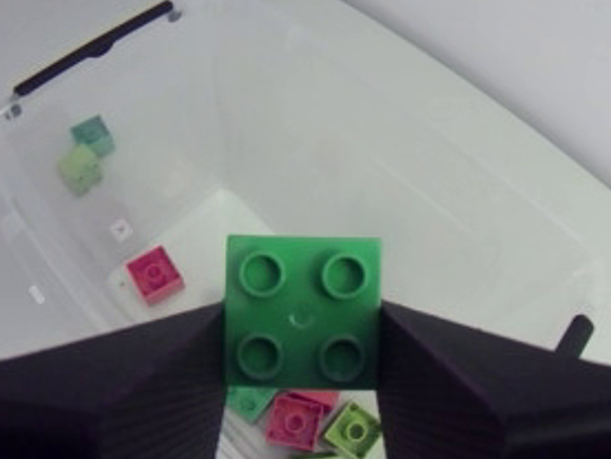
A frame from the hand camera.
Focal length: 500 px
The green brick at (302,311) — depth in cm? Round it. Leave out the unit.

10

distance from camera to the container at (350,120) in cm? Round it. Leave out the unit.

27

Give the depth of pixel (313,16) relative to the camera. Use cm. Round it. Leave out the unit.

55

